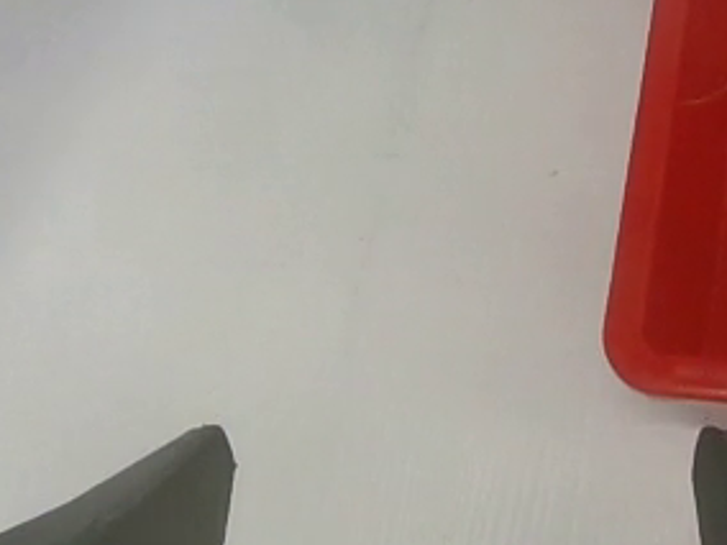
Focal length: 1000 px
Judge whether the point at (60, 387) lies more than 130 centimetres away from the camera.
no
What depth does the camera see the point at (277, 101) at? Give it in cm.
That's 53.7 centimetres.
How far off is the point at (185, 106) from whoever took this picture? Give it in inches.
About 22.4 inches.
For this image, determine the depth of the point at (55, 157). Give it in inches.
23.9 inches or so.
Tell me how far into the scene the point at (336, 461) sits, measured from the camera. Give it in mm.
It's roughly 451 millimetres from the lens.
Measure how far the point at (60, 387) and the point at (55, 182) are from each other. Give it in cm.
It comes to 12.6 centimetres.
